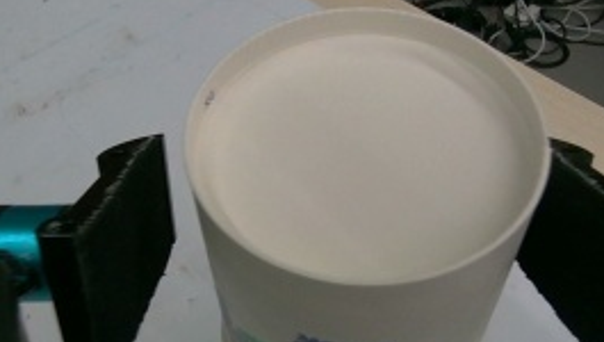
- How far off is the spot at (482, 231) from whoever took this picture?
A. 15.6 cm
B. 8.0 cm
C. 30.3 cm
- B. 8.0 cm
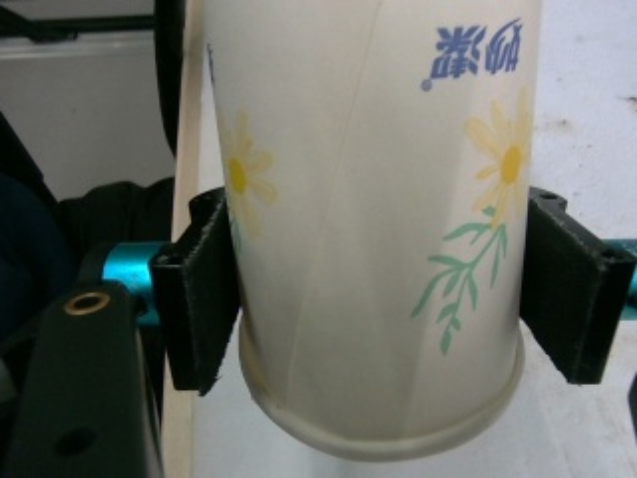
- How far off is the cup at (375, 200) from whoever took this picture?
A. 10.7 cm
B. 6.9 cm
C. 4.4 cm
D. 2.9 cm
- B. 6.9 cm
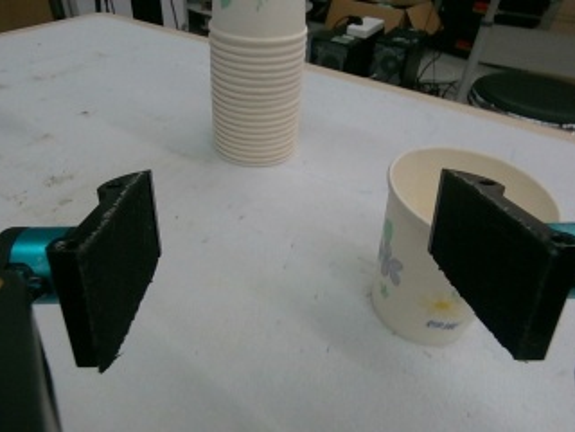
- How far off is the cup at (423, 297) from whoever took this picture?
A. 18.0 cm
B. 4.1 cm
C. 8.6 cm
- A. 18.0 cm
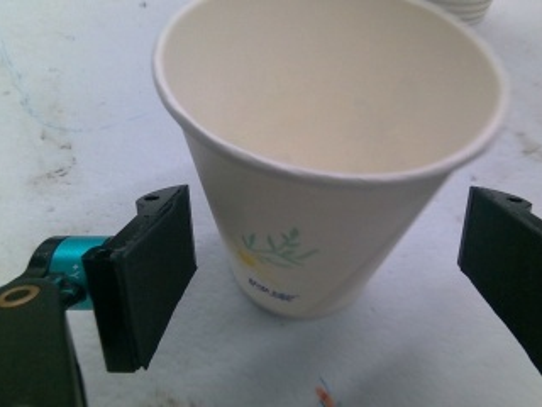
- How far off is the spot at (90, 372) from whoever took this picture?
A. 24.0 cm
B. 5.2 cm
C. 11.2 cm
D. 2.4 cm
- C. 11.2 cm
